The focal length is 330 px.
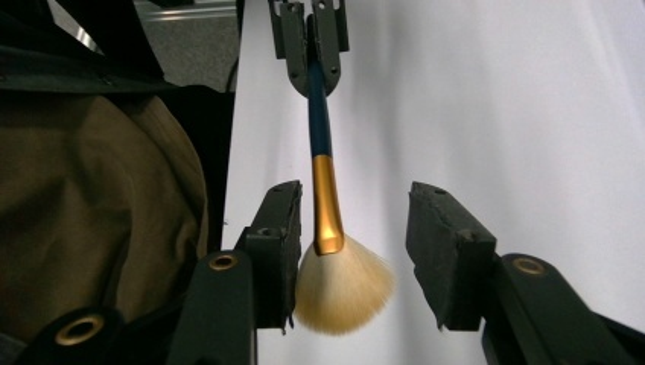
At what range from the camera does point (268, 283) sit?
0.075 meters

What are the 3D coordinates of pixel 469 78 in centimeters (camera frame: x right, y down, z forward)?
(10.7, -7.6, 23.9)

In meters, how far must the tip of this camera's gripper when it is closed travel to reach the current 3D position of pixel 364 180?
0.111

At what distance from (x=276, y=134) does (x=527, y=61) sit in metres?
0.190

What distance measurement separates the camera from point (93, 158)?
0.299m

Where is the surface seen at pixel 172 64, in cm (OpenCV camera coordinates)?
(-47.1, -37.1, 103.6)

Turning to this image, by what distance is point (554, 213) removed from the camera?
0.661 feet

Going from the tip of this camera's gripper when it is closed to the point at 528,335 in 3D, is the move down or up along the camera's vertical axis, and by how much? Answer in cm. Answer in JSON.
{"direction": "down", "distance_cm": 1.8}

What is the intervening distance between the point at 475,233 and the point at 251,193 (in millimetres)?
174

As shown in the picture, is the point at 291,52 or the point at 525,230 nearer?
the point at 291,52

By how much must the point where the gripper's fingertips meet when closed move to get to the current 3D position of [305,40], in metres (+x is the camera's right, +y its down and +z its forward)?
(-0.016, -0.070, 0.034)

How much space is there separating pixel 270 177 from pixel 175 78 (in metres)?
0.949

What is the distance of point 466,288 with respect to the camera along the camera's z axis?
0.071 metres

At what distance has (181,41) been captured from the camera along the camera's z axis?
106.1cm

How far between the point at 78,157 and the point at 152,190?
0.068 meters

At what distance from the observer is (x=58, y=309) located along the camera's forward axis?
0.821 ft

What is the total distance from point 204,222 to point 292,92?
0.150 metres

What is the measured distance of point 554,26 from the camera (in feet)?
0.806

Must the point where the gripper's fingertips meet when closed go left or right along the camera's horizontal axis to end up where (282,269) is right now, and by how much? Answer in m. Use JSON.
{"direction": "left", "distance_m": 0.018}

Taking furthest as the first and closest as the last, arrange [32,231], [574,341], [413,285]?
1. [32,231]
2. [413,285]
3. [574,341]

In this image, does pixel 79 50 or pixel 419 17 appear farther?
pixel 79 50

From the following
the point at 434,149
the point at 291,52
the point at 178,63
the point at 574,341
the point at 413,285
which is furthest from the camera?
the point at 178,63

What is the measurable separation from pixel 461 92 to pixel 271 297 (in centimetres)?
21.5

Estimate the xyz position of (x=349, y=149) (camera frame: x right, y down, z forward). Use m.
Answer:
(0.019, -0.023, 0.230)

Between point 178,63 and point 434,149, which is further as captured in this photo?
point 178,63

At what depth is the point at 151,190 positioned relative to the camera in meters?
0.303

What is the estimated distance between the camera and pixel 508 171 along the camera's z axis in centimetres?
21.3
